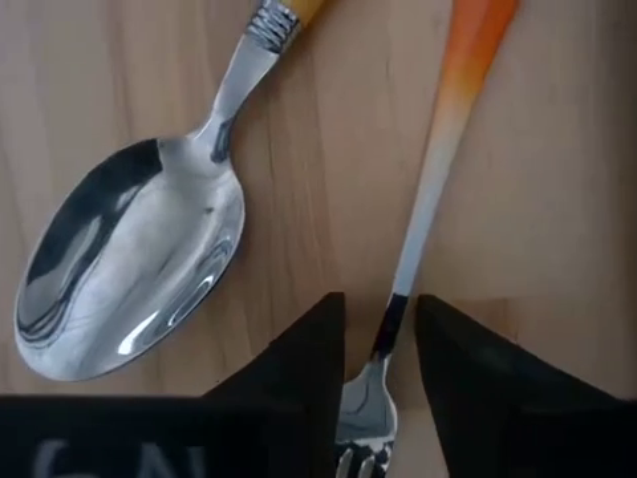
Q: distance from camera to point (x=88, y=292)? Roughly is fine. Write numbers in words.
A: Four inches
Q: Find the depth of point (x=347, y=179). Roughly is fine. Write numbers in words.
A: Four inches
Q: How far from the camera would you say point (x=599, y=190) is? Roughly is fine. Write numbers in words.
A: Four inches
